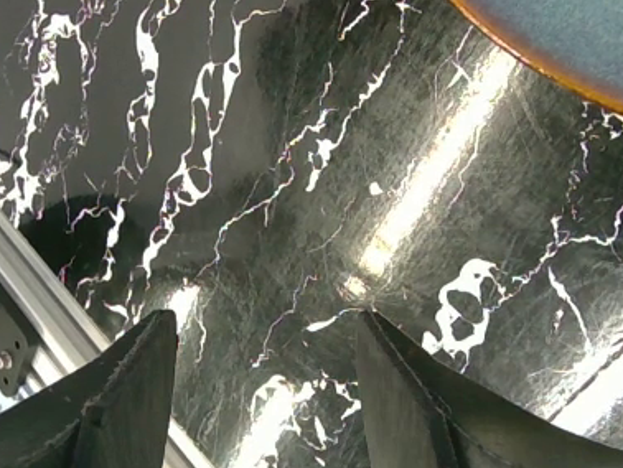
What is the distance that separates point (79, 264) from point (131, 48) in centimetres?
14.6

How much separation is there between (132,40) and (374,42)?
0.504 ft

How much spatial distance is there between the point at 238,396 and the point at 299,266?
0.292 feet

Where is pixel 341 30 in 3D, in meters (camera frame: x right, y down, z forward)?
(0.013, -0.088, 0.282)

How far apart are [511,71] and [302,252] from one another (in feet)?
0.410

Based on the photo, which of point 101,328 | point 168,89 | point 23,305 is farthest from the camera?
point 23,305

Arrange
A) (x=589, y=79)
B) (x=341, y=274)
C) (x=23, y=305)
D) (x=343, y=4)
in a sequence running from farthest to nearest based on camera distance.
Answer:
(x=23, y=305), (x=341, y=274), (x=343, y=4), (x=589, y=79)

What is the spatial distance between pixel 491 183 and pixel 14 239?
0.353 metres

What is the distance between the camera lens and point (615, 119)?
228 millimetres

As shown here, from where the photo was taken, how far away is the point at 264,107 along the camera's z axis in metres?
0.311

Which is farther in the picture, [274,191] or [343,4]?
[274,191]

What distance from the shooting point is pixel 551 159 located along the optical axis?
242 mm

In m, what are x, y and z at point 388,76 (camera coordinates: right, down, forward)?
(0.032, -0.066, 0.273)

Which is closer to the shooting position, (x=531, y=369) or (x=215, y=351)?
(x=531, y=369)

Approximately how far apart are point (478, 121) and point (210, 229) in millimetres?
154

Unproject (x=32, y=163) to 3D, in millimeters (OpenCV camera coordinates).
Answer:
(-191, -48, 429)

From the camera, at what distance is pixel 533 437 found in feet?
0.249

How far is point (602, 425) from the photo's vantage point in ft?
0.806

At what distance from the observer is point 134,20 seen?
0.353 m

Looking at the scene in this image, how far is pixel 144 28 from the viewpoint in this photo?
35.0cm

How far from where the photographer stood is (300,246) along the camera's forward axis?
1.024 feet

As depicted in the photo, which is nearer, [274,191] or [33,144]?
[274,191]

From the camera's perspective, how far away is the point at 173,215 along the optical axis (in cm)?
35.8
